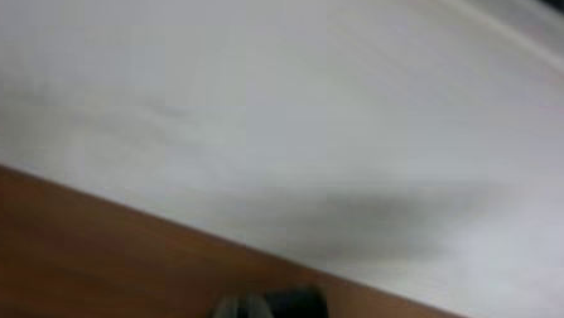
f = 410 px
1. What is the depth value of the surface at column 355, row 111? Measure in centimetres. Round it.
39
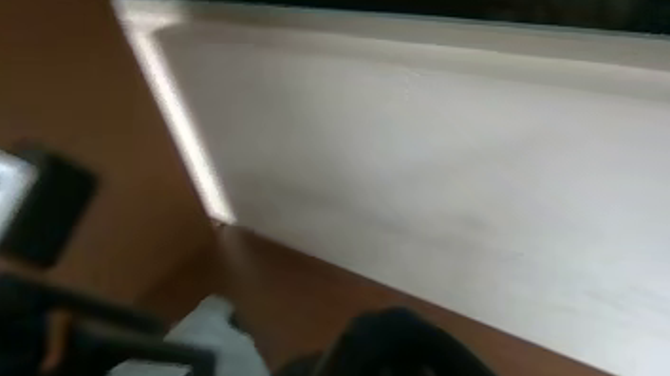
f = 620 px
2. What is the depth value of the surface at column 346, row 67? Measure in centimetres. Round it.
69
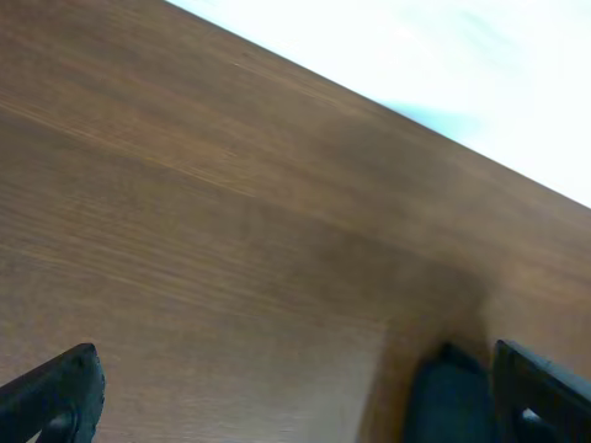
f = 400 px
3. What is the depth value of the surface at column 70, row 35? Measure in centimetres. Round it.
33
